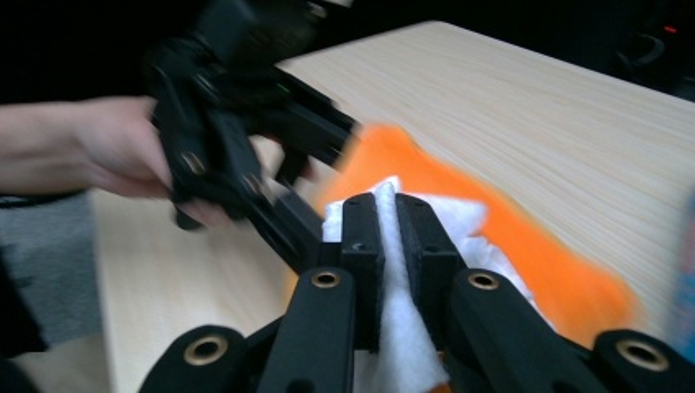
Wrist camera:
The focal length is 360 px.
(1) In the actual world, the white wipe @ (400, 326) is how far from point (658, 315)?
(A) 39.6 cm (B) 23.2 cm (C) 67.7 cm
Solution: (B) 23.2 cm
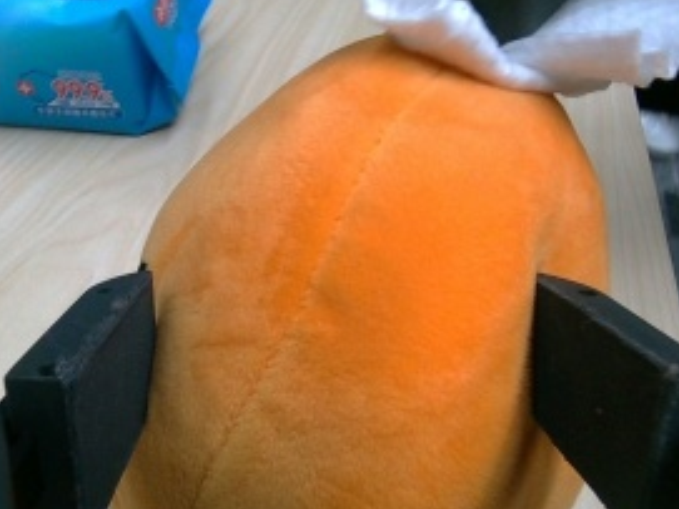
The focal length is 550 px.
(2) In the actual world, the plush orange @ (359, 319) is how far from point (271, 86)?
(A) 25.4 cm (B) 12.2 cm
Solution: (A) 25.4 cm
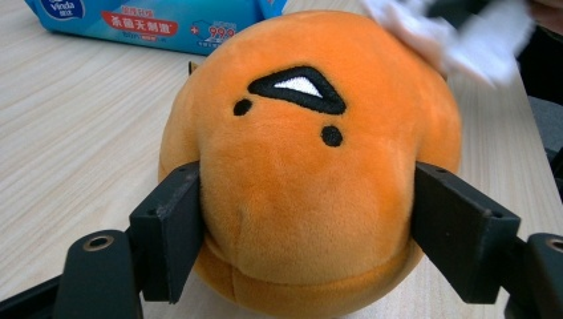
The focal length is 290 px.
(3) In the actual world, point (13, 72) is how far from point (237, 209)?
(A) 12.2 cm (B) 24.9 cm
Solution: (B) 24.9 cm
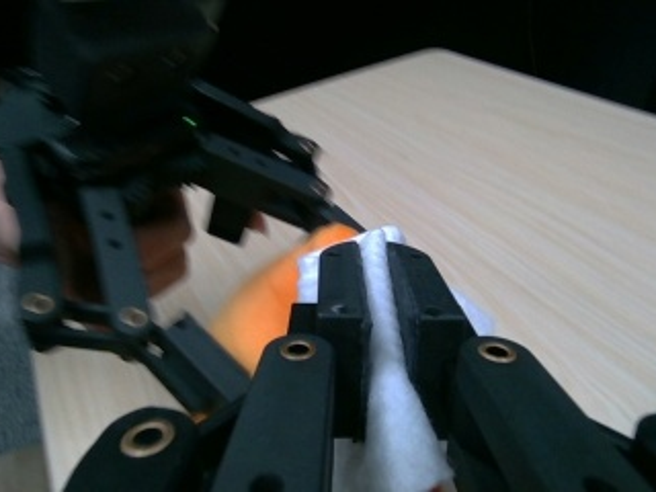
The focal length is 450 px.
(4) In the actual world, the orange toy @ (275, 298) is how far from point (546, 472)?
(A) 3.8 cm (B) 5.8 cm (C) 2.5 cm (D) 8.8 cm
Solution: (D) 8.8 cm
